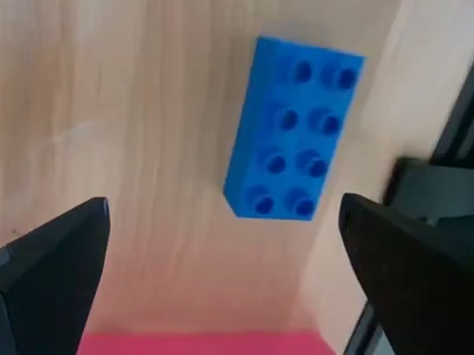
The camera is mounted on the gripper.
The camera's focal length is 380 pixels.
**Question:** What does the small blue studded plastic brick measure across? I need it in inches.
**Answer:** 1.4

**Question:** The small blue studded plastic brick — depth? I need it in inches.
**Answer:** 4.8

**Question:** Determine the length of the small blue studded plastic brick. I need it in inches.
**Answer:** 2.5

